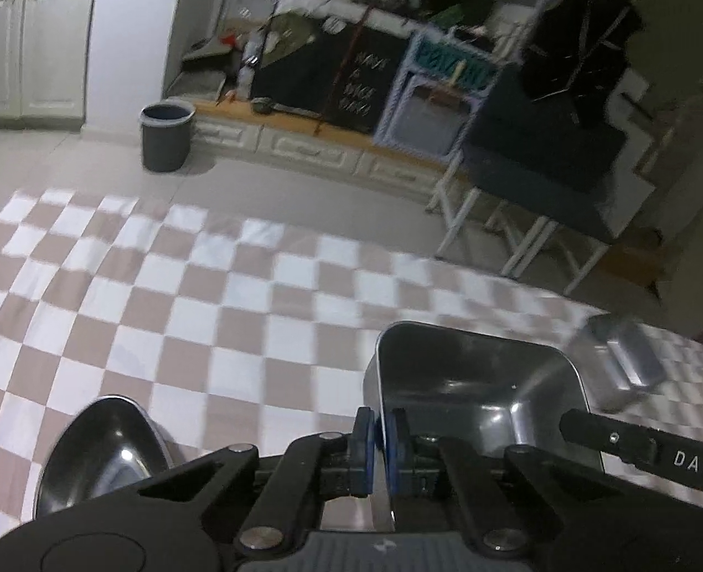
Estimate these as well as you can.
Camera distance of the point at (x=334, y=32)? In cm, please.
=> 157.5cm
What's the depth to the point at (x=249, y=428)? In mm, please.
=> 258mm
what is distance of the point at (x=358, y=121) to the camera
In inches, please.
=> 73.3in
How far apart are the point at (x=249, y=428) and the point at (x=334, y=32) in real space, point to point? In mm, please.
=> 1787mm
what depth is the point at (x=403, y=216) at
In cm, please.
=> 197.2cm
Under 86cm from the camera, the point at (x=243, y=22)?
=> No
